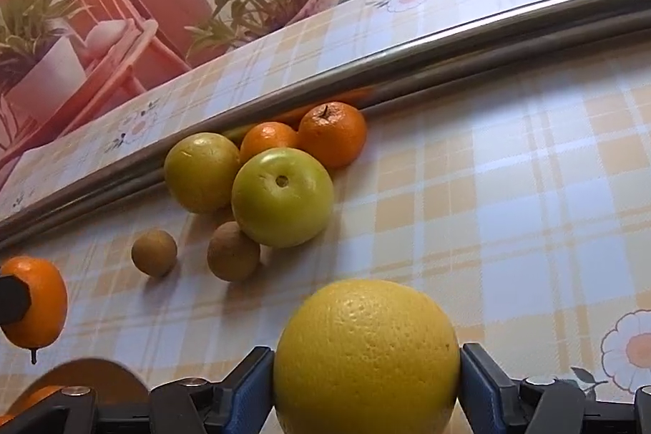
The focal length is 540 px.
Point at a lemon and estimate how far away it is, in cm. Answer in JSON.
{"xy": [365, 373], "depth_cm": 11.4}
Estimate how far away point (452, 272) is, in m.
0.21
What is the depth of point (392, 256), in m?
0.23
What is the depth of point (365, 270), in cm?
23.4
